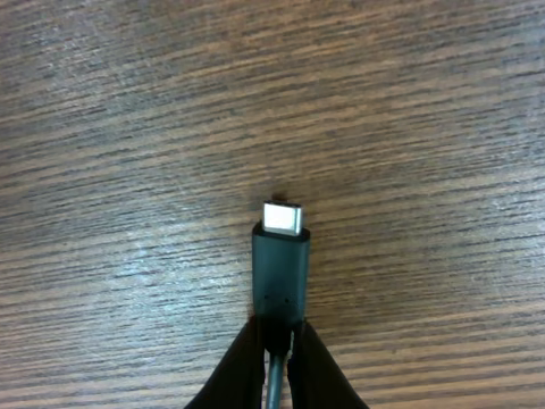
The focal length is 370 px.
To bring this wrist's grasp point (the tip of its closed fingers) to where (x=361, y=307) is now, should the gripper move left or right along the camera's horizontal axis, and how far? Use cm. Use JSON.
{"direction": "right", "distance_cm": 2.1}

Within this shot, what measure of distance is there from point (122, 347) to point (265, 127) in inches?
2.93

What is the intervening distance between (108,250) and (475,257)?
85 mm

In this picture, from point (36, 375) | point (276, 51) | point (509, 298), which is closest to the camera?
point (276, 51)

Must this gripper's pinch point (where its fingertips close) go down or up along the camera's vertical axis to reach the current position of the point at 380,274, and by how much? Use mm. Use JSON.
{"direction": "up", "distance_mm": 18}

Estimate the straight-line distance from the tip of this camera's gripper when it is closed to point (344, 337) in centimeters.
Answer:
1.7

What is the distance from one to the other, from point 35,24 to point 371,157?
0.221 feet

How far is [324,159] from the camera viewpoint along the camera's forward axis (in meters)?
0.074

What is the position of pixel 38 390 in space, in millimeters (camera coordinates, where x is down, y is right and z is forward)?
(57, -73, 114)

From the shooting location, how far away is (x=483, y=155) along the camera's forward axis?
0.234 feet

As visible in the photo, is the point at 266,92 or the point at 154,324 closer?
the point at 266,92

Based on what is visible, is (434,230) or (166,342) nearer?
(434,230)

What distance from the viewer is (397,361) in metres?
0.098

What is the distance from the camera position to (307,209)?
8.0cm

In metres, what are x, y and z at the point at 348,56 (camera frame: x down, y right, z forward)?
(-0.026, 0.014, 0.065)

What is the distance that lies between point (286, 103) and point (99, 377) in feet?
0.320

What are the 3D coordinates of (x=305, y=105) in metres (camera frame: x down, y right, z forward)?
(-0.019, 0.006, 0.070)

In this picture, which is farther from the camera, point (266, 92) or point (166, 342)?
point (166, 342)

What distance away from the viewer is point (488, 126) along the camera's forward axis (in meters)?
0.069

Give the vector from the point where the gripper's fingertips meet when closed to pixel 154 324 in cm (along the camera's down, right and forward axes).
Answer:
(-0.3, -3.3, 0.3)

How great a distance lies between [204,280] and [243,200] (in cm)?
2.4

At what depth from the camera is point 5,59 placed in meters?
0.070

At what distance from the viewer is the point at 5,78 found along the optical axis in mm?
72

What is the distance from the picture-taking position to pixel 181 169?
78mm

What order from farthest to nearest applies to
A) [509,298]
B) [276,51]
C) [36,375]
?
1. [36,375]
2. [509,298]
3. [276,51]

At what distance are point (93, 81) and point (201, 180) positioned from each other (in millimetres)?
28

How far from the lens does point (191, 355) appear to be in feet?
0.336
